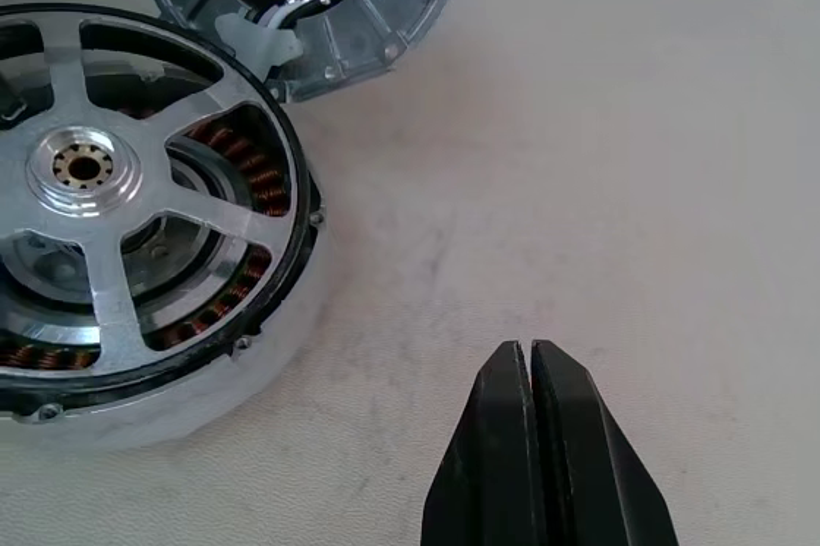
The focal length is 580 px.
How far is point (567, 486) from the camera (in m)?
0.067
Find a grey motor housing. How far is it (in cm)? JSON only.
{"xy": [221, 379], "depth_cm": 11.4}
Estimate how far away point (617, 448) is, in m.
0.072
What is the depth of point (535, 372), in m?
0.092
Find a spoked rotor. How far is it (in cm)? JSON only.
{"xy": [132, 204], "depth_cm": 11.0}
